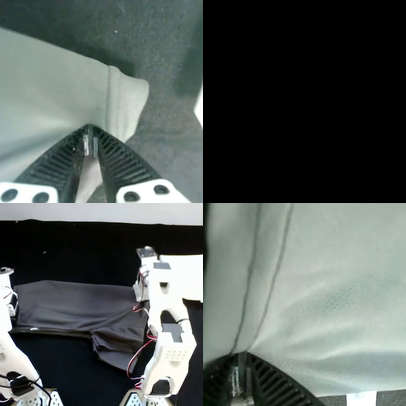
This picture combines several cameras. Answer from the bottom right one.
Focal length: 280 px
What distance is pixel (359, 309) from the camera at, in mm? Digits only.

143

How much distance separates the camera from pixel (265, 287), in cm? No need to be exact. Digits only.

12

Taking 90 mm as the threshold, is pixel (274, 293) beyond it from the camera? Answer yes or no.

yes

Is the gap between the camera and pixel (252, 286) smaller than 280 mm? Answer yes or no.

yes

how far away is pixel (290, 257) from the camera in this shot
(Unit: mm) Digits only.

117

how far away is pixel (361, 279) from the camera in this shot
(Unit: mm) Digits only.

137

